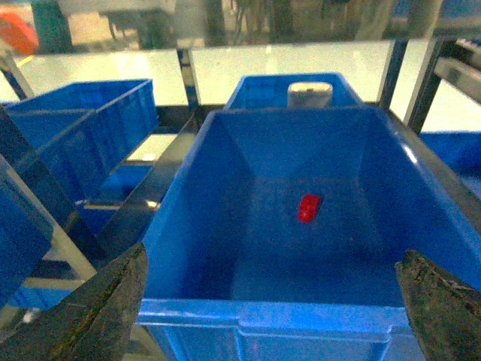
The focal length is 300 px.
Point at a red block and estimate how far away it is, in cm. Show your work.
Location: (309, 207)
Opposite edges: (305, 222), (312, 194)
Apparent size = √((312 − 305)² + (222 − 194)²) = 29 px
Actual size ≈ 6.0 cm
Depth = focal length × actual size ÷ apparent size = 300 × 6.0 ÷ 29 = 62.1 cm
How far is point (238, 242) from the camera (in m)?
0.566
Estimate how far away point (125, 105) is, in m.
0.885
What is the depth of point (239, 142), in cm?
68.6
